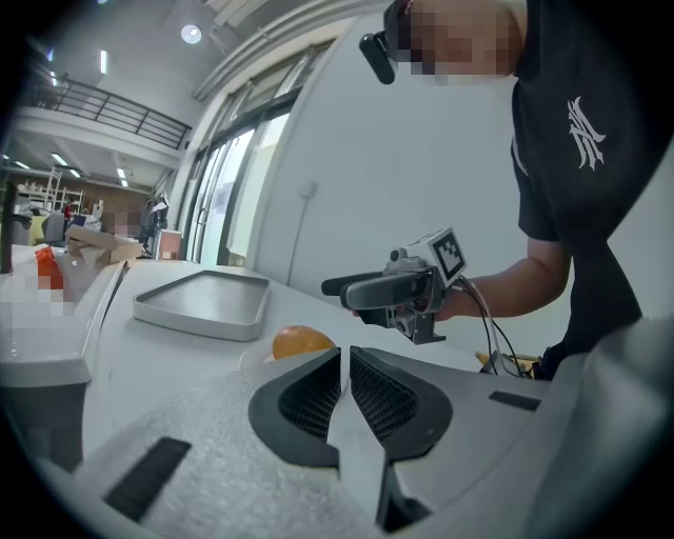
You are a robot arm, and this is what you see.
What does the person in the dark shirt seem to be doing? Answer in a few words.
Operating a hand-held gripper
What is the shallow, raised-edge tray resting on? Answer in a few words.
On the white table
Estimate the real-world distance between the spot at column 299, row 342 and the spot at column 391, row 171. Tell me briefly.
Roughly 759 millimetres in a straight line.
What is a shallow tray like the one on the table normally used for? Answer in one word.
Holding
Give me the depth of the spot at column 349, row 166. Tell me briefly.
Maybe 719 millimetres.
Distance from camera to the spot at column 299, row 342: does it exceed 90 millimetres?
yes
